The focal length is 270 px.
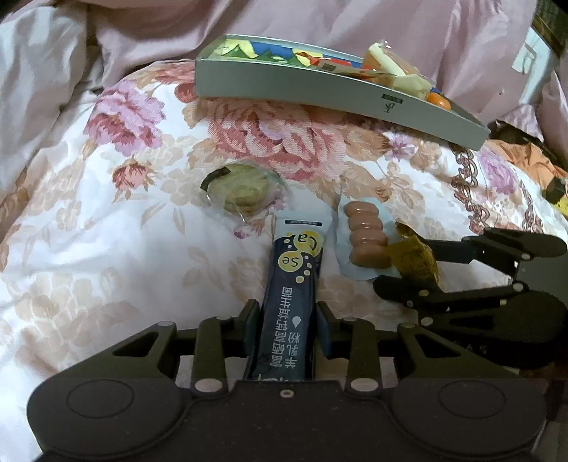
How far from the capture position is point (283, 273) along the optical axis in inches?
6.19

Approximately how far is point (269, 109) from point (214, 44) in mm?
147

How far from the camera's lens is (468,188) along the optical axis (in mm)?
296

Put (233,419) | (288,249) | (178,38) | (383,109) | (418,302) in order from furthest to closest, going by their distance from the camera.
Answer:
(178,38) → (383,109) → (288,249) → (418,302) → (233,419)

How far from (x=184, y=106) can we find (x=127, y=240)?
0.516ft

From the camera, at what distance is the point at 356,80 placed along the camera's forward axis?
19.7 cm

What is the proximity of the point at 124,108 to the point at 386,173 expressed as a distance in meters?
0.303

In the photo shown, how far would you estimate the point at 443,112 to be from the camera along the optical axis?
223mm

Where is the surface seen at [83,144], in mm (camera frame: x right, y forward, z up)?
(-223, 213, 110)

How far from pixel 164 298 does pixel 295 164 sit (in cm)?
17.7

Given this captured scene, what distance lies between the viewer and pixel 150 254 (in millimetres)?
164

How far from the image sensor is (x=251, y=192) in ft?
0.641

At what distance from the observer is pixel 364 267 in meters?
0.197

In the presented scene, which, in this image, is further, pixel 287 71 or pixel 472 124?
pixel 472 124

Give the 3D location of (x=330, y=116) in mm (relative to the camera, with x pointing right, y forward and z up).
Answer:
(46, 251, 133)

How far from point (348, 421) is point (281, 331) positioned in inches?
3.36

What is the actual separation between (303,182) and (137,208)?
0.149m

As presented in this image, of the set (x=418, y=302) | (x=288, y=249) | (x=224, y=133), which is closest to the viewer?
(x=418, y=302)

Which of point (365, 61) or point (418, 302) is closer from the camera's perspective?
point (418, 302)

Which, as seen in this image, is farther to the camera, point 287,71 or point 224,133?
point 224,133

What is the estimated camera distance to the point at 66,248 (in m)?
0.149

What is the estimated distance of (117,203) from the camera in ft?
0.606

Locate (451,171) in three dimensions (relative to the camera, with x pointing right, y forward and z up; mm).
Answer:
(209, 283, 93)
